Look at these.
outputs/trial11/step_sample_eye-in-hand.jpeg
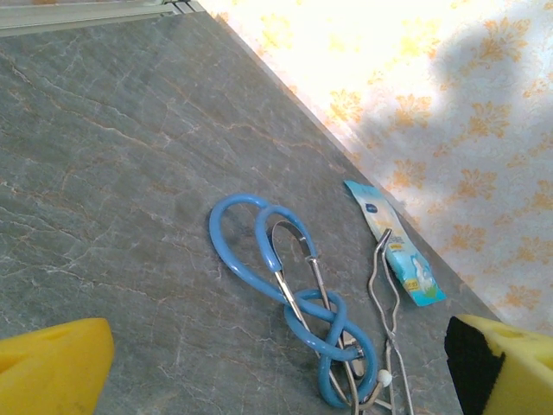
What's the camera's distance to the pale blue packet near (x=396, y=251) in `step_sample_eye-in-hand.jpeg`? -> 406 millimetres
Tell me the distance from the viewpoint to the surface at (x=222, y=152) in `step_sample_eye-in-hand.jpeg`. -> 325 millimetres
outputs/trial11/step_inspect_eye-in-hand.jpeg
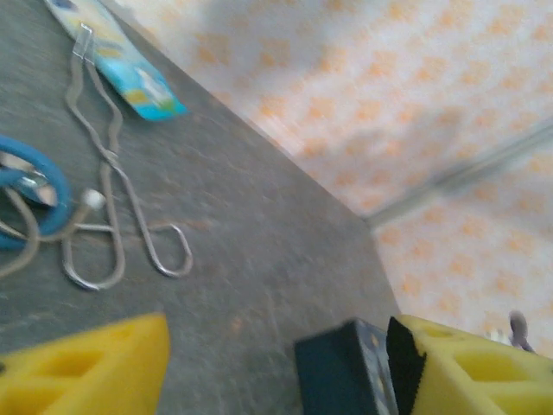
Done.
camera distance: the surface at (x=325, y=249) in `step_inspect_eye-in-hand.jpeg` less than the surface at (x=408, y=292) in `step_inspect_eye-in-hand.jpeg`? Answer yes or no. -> yes
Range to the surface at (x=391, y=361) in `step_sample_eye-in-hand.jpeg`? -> 321 millimetres
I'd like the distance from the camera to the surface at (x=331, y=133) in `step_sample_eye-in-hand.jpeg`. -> 523 millimetres
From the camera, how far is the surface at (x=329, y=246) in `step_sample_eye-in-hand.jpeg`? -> 354 millimetres
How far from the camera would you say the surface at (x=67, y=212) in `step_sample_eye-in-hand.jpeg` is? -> 205 millimetres
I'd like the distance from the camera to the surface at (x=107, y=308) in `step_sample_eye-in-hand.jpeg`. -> 191 millimetres
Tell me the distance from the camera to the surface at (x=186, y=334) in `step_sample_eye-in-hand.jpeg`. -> 212 millimetres
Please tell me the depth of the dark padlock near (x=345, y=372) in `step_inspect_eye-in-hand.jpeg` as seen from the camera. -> 314 millimetres
